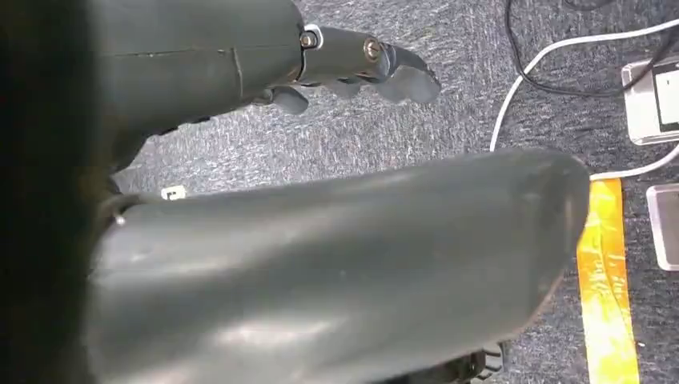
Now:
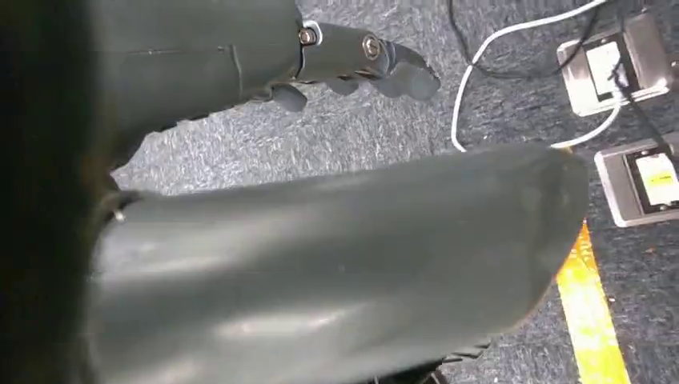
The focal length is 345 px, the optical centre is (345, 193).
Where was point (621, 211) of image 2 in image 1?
[667, 253]
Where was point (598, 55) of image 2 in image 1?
[669, 80]
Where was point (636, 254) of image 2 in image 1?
[676, 300]
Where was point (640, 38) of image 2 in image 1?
out of view
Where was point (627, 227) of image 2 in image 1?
[671, 271]
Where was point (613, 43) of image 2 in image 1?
out of view
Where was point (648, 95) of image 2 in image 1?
out of view
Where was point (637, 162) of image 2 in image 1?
out of view
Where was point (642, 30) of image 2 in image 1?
out of view
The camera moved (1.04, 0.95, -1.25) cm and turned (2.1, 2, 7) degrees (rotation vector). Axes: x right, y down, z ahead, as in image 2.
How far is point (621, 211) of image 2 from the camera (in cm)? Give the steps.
Same point in image 1: (667, 253)
Lens distortion: small
Without the rotation = (667, 253) rotated by (-2.1, -2, -7) degrees = (652, 226)
Shift in x = 652 - 621 = 31 px
Pixels from centre = 652 - 345 = 307 px
Depth = (focal length × move right - pixels from centre × move ahead) / shift = (345 × 1.04 - 307 × (-1.25)) / 31 = (358.8 - (-383.75)) / 31 = 742.55 / 31 = 24.0 cm
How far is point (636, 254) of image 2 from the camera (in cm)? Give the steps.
Same point in image 1: (676, 300)
Lens distortion: small
Without the rotation = (676, 300) rotated by (-2.1, -2, -7) degrees = (668, 271)
Shift in x = 668 - 636 = 32 px
Pixels from centre = 668 - 345 = 323 px
Depth = (focal length × move right - pixels from centre × move ahead) / shift = (345 × 1.04 - 323 × (-1.25)) / 32 = (358.8 - (-403.75)) / 32 = 762.55 / 32 = 23.8 cm
